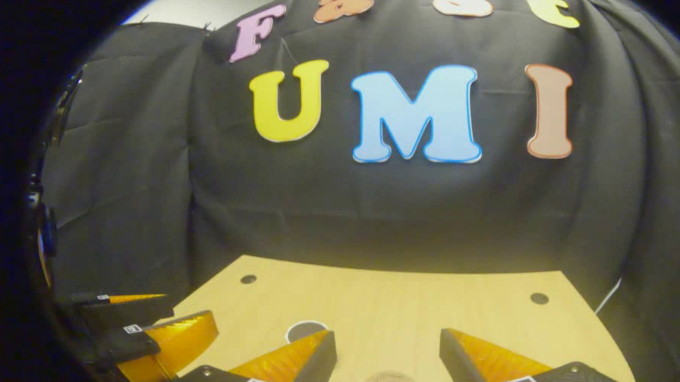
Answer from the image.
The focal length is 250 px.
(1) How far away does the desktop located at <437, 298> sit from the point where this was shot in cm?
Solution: approximately 51.6 cm
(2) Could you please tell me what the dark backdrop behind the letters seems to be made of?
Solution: Black cloth or fabric.
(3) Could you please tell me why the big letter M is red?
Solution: The big letter M is actually light blue, not red.
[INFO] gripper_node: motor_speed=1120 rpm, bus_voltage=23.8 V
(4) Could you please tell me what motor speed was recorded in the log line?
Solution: The recorded motor speed was 1120 rpm.
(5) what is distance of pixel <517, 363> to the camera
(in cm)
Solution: approximately 6.3 cm
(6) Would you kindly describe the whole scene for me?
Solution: A pale, wood-look tabletop stands in front of a black backdrop decorated with large colourful letters. Black and orange gripper fingers reach in along the bottom of the view. The wide-angle lens leaves dark, rounded corners around the picture.
